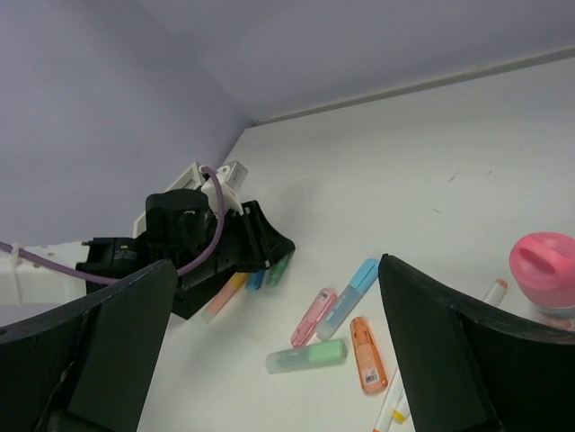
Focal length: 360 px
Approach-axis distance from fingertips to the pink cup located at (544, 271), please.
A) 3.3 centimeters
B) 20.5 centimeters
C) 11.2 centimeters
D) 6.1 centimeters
A

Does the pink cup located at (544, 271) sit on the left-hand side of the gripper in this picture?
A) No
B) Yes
A

